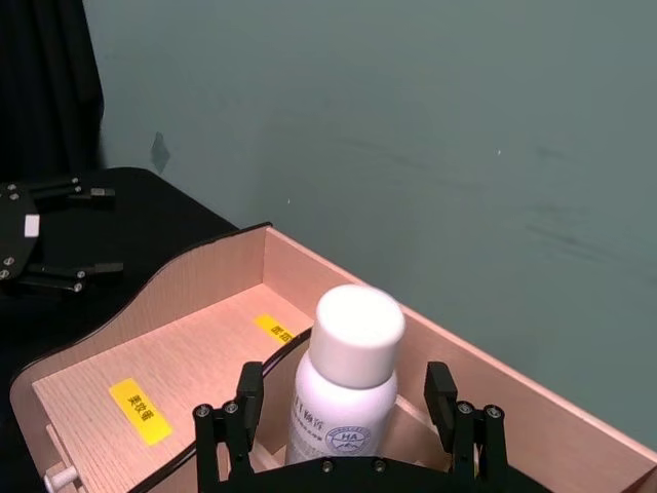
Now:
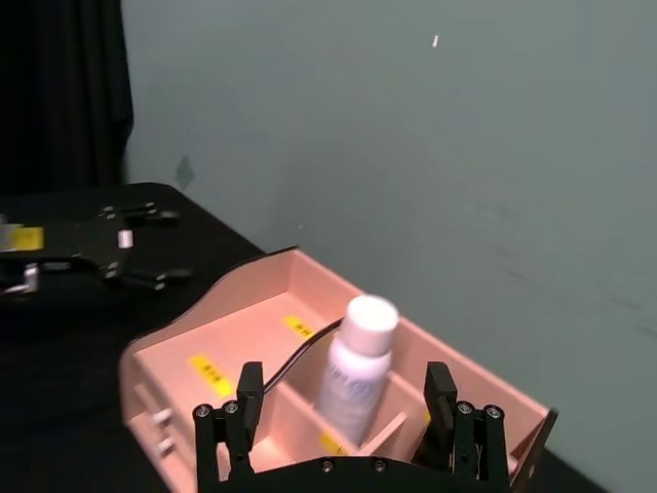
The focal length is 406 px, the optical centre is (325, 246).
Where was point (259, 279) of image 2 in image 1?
[219, 269]
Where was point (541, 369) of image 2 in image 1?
[608, 368]
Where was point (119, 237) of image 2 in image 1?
[25, 224]
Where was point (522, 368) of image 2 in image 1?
[579, 367]
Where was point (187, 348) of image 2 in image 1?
[112, 371]
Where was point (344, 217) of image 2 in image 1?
[338, 186]
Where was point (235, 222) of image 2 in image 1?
[217, 204]
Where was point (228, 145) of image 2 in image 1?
[201, 114]
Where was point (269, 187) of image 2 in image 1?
[249, 159]
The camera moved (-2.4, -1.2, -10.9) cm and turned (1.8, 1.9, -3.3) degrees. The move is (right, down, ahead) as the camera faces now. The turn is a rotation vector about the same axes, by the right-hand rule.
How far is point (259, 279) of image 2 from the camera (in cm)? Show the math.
Same point in image 1: (219, 269)
Lens distortion: small
Corrected for the turn = (219, 269) rotated by (-1.8, -1.9, 3.3) degrees = (203, 275)
Shift in x = 203 - 259 = -56 px
Pixels from centre = 203 - 325 = -122 px
Depth = (focal length · move right - pixels from centre · move ahead) / shift = (406 · (-2.4) - (-122) · (-10.9)) / (-56) = (-974.4 - 1329.8) / (-56) = -2304.2 / (-56) = 41.1 cm
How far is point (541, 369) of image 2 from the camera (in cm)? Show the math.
Same point in image 1: (608, 368)
Lens distortion: small
Corrected for the turn = (608, 368) rotated by (-1.8, -1.9, 3.3) degrees = (584, 395)
Shift in x = 584 - 541 = 43 px
Pixels from centre = 584 - 325 = 259 px
Depth = (focal length · move right - pixels from centre · move ahead) / shift = (406 · (-2.4) - 259 · (-10.9)) / 43 = (-974.4 - (-2823.1)) / 43 = 1848.7 / 43 = 43.0 cm
